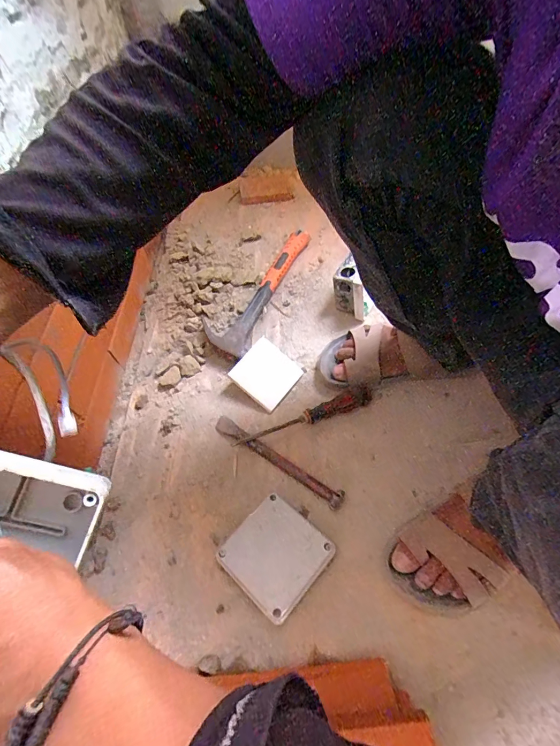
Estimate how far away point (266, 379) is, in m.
0.575
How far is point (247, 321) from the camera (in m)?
0.654
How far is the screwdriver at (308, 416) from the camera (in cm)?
54.2
